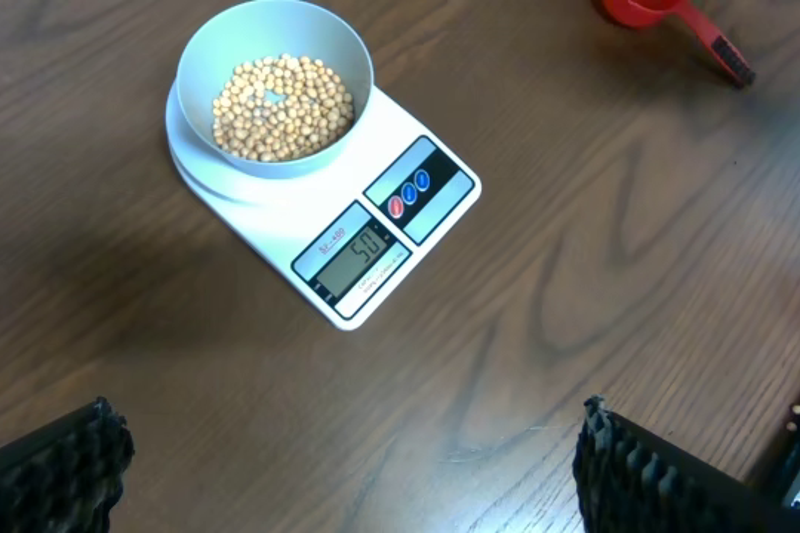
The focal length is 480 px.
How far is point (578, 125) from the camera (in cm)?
39.7
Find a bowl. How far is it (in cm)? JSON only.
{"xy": [265, 28], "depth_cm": 32.6}
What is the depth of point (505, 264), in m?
0.359
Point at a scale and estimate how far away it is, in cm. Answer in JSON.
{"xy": [344, 224], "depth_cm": 33.8}
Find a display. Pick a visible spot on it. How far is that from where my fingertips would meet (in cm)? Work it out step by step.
Where the fingertips would meet: pixel (350, 437), depth ≈ 9.5 cm
Display: pixel (357, 256), depth ≈ 33.5 cm
Forward = object depth - fingertip depth = 33.5 - 9.5 = 24.0 cm
Right of the fingertips ≈ 0.2 cm
Down from the fingertips ≈ -4.1 cm
Straight-line distance = √(forward² + right² + down²) = √(24.0² + 0.2² + (-4.1)²) = 24.3 cm
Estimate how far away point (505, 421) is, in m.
0.327
